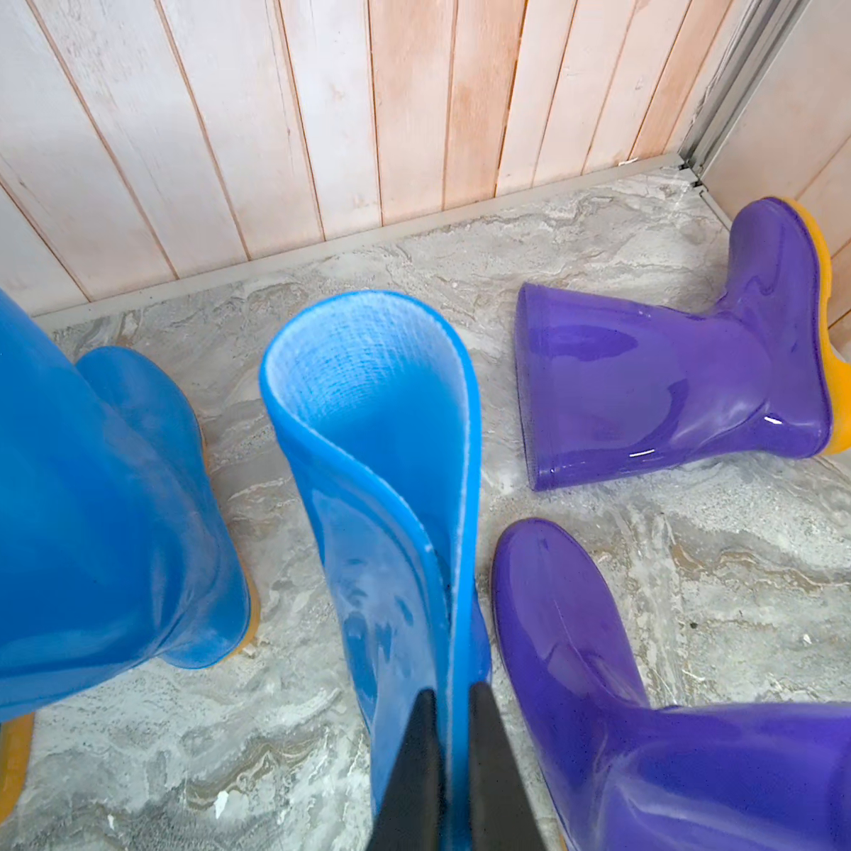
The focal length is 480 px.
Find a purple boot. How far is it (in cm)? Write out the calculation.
Pixel: (648, 388)
Opposite edges: (515, 361), (825, 322)
Size in pixels = sqrt((825 - 515)^2 + (361 - 322)^2) = 312 px
Actual size ≈ 26.7 cm
Depth = focal length * actual size / size in pixels = 480 * 26.7 / 312 = 41.1 cm
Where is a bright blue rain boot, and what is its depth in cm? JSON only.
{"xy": [10, 544], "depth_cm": 11.3}
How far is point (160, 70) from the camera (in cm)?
32.6
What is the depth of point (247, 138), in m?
0.383
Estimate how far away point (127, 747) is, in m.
0.295
